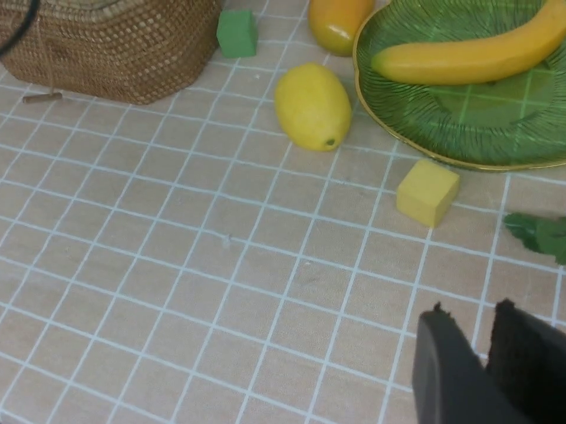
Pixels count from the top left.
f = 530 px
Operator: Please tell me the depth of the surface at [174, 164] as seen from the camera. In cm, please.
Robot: About 52.3cm
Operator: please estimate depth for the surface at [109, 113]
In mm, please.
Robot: About 573mm
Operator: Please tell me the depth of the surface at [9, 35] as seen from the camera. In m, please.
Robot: About 0.539m
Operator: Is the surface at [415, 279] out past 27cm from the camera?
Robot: Yes
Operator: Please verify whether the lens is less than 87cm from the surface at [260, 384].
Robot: Yes
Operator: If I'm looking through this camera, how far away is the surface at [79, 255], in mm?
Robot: About 489mm
